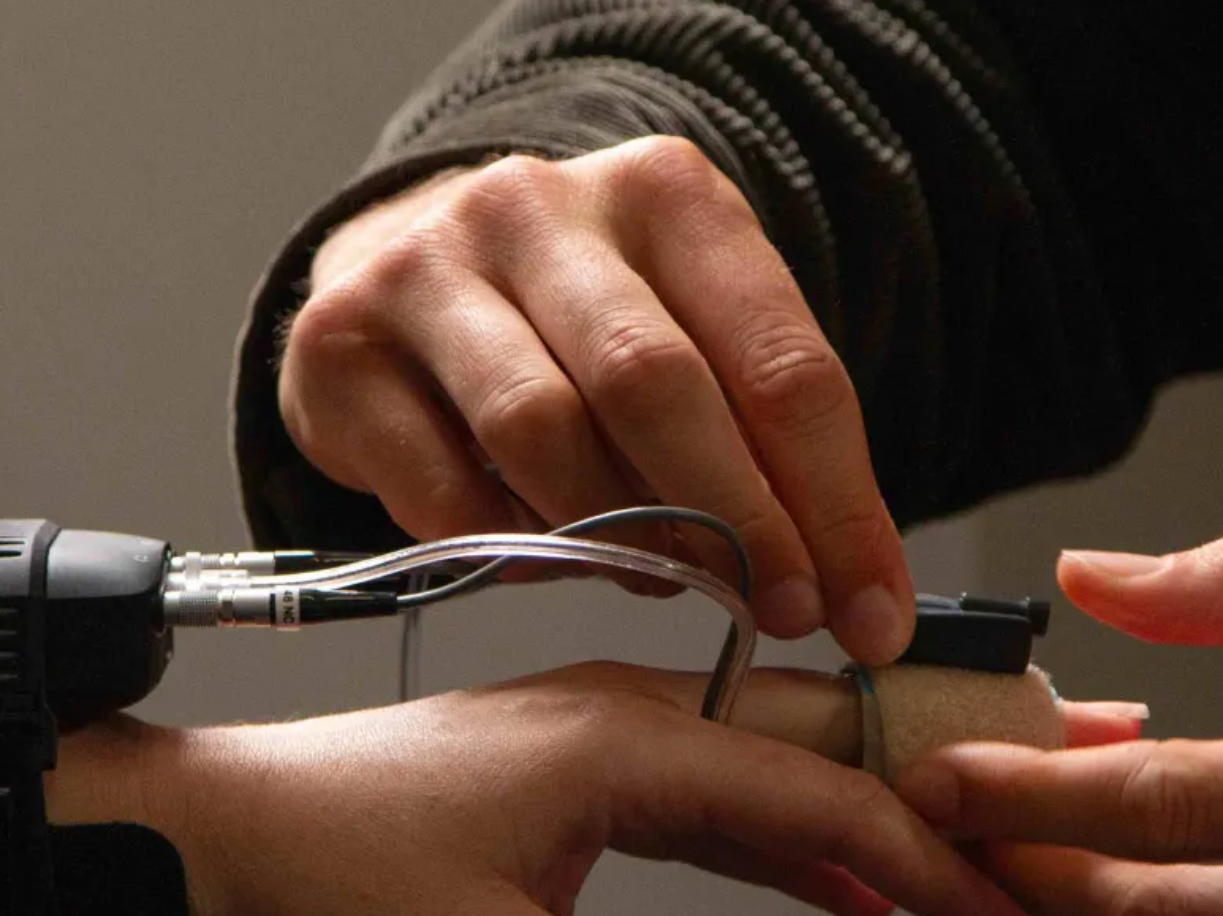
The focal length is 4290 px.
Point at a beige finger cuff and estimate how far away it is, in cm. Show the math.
Location: (948, 711)
Endpoints: (859, 714), (1056, 711)
Apparent size = √((1056 - 859)² + (714 - 711)²) = 197 px
Physical size ≈ 4.4 cm
Depth = focal length × physical size / apparent size = 4290 × 4.4 / 197 = 95.8 cm
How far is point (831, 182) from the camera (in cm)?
113.0
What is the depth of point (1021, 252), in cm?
117.3
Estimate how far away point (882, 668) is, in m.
0.963
